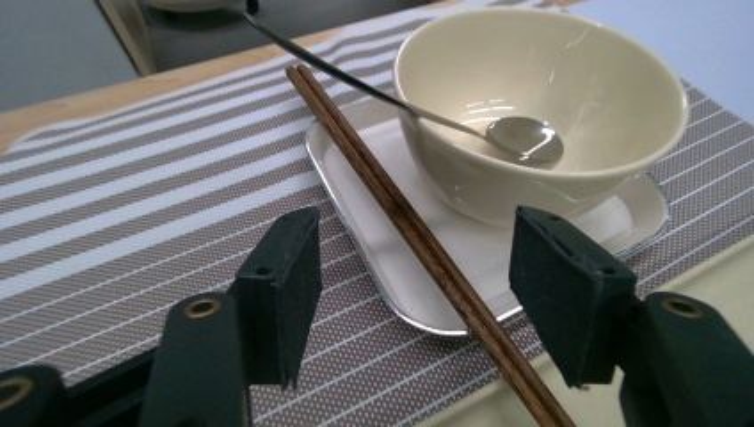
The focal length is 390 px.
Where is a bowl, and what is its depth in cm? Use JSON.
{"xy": [493, 63], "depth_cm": 20.7}
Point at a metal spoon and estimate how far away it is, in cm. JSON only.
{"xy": [520, 136], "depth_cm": 20.9}
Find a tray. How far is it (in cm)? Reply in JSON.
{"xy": [626, 219], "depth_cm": 19.5}
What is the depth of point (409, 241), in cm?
16.6
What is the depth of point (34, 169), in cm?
22.7
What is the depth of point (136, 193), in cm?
21.5
